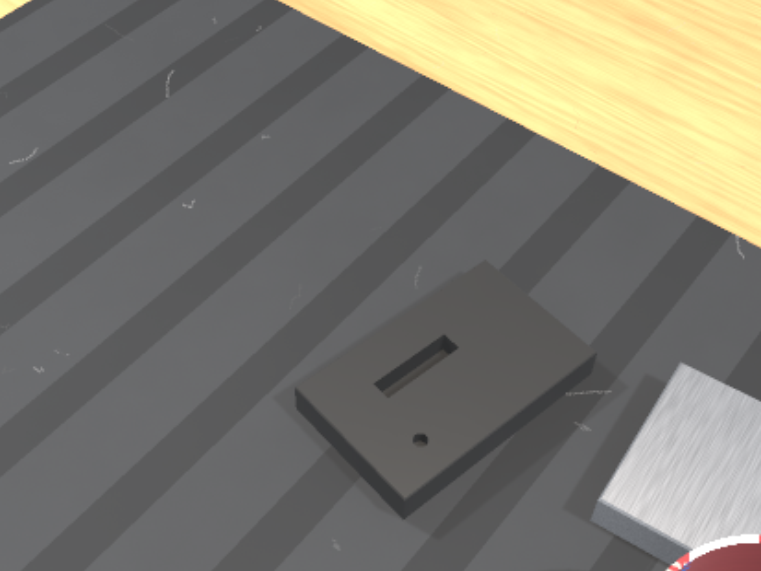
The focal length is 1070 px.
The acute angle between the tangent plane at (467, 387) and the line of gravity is 90 deg.
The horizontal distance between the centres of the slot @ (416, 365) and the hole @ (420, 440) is 0.031 meters.
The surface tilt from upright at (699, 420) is 90 deg.
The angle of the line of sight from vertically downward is 40 deg.
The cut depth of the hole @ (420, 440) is 0.005 meters.
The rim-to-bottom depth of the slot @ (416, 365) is 0.009 meters.
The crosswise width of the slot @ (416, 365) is 0.008 meters.
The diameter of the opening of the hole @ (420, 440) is 0.006 meters.
